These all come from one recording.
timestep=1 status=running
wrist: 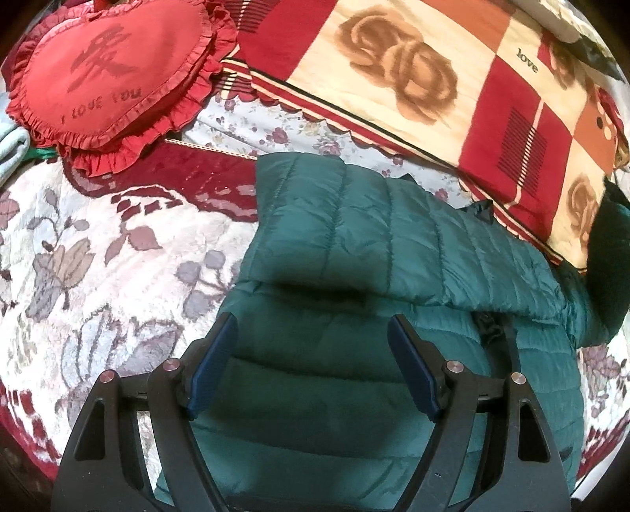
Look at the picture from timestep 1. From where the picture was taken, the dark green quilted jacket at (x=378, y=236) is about 17.5 centimeters away.
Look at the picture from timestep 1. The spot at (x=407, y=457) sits 9.4 centimeters from the camera.
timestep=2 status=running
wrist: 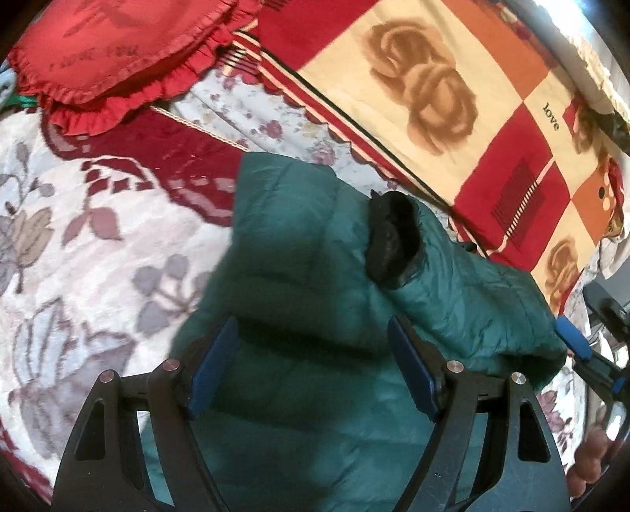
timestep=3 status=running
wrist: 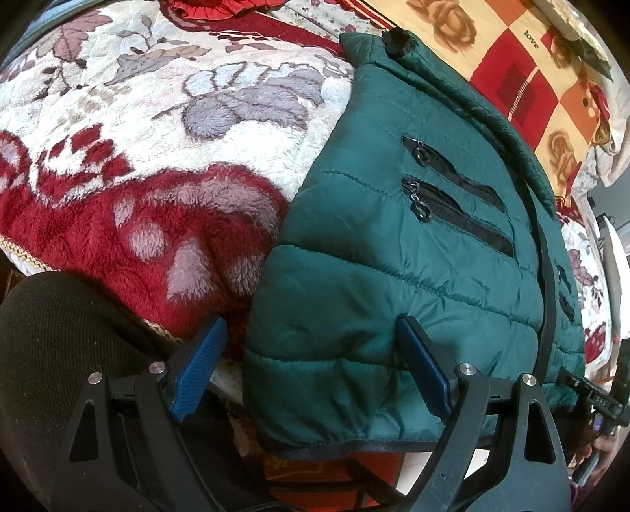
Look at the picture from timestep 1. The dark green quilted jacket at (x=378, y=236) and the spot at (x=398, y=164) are 18.6 centimeters apart.
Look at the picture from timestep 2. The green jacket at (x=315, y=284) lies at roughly 15.2 centimeters from the camera.
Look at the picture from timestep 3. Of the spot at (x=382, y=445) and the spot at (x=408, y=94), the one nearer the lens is the spot at (x=382, y=445).
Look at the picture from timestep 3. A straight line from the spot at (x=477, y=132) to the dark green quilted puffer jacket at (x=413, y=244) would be 22.0 centimeters long.
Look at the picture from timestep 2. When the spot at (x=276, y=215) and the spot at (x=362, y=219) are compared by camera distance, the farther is the spot at (x=362, y=219).
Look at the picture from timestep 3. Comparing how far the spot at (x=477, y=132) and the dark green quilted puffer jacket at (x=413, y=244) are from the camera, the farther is the spot at (x=477, y=132).
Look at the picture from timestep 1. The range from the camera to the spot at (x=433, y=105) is 26.3 centimeters.
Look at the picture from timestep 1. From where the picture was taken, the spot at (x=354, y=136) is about 29.1 centimeters away.
